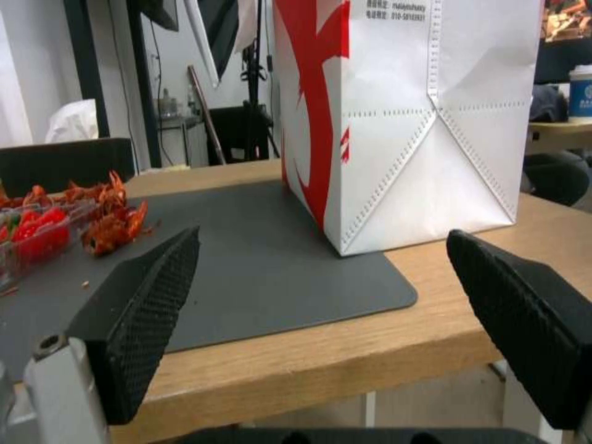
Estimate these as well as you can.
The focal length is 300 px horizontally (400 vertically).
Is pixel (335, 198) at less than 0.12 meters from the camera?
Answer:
no
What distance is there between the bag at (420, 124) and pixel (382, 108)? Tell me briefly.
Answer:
Approximately 0.039 meters.
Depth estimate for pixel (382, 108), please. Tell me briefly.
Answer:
About 0.251 meters from the camera.
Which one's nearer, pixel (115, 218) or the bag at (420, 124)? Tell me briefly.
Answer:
It looks like the bag at (420, 124) is nearer.
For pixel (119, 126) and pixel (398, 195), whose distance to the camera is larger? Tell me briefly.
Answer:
Pixel (119, 126), I'd say.
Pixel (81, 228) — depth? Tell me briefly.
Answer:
It's about 0.365 meters away.
